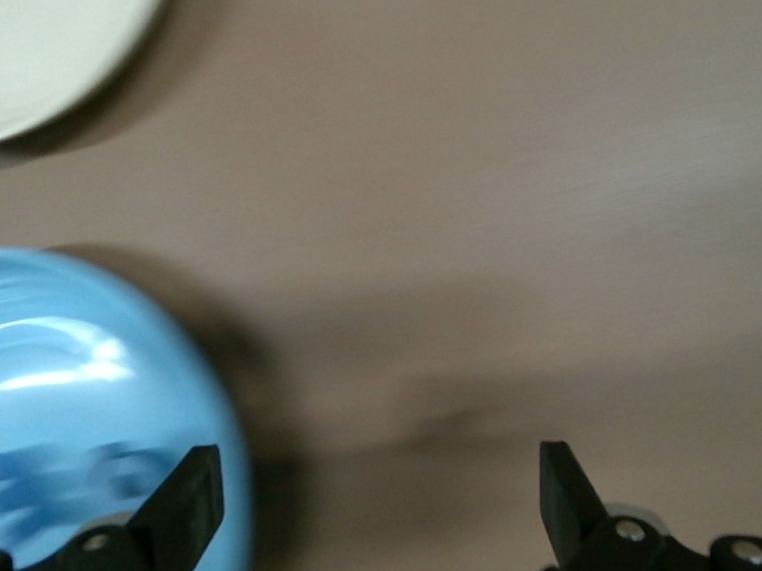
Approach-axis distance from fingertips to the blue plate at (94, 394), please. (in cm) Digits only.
5
